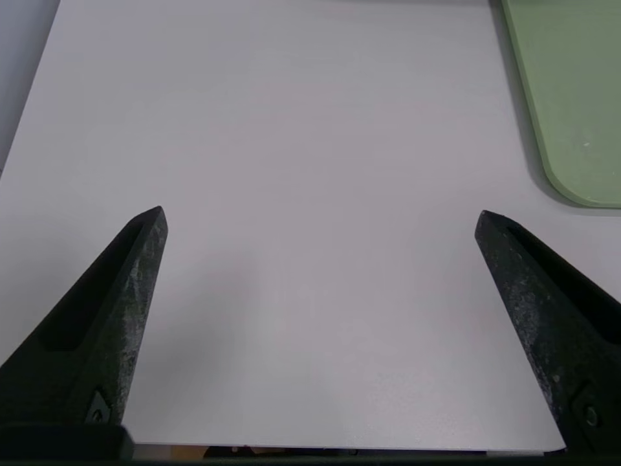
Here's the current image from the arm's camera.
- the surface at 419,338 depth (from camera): 28.2 cm
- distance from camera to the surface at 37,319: 26.8 cm
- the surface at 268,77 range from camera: 36.3 cm
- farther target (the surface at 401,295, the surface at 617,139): the surface at 617,139
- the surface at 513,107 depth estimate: 36.7 cm
